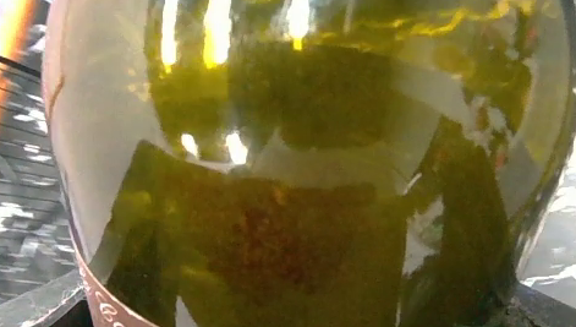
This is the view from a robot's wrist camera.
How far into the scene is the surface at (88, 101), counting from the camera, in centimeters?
6.3

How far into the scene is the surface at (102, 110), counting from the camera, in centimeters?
6.2

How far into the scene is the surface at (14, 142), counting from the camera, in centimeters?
47.6

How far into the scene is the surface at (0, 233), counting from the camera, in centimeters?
45.8

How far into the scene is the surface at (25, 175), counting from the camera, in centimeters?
46.1

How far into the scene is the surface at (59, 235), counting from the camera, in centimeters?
43.0

